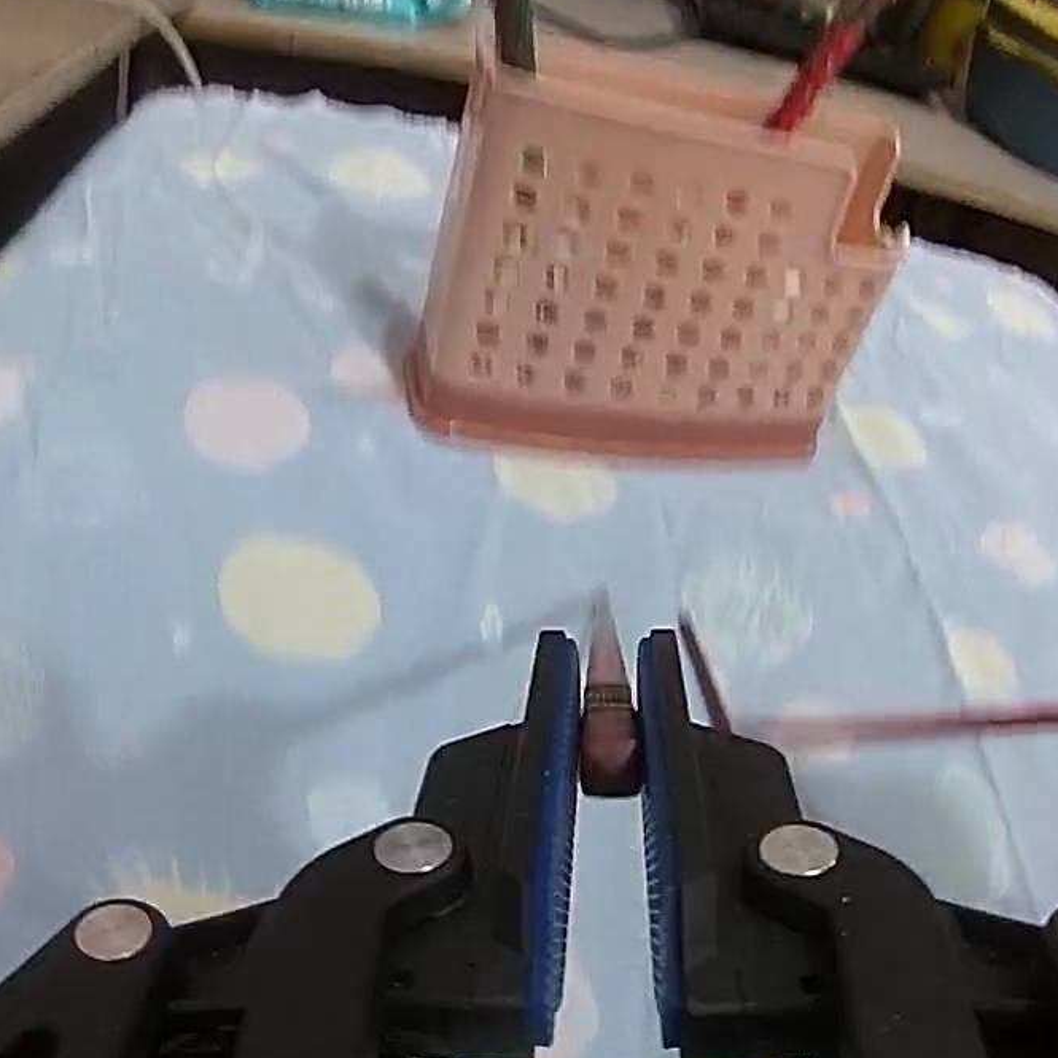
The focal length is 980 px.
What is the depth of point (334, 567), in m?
0.316
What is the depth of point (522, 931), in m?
0.072
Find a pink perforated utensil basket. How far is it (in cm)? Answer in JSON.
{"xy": [662, 279], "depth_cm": 35.9}
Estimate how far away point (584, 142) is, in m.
0.321
